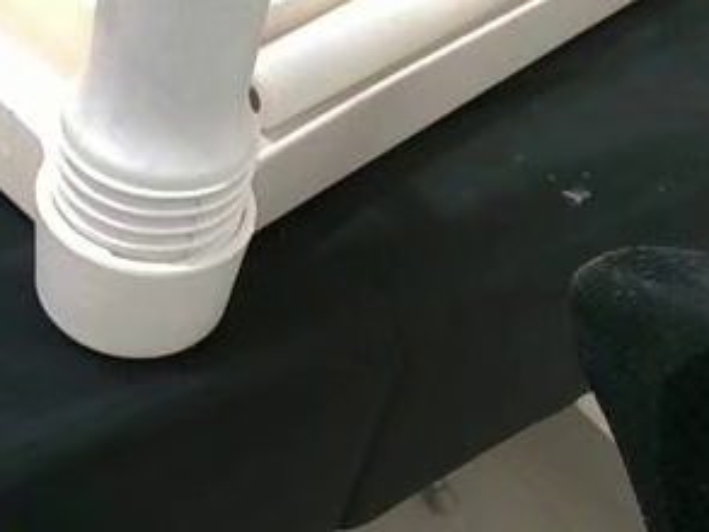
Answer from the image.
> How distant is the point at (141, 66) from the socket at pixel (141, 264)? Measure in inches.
~2.0 in
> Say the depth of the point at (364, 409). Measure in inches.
~11.7 in
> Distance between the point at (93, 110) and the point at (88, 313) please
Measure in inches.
~2.0 in
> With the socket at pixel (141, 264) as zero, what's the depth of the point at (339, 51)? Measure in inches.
~2.3 in
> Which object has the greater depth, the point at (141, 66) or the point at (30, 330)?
The point at (30, 330)
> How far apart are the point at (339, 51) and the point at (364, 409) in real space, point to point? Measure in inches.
~4.2 in
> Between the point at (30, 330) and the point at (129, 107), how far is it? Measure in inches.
~2.6 in
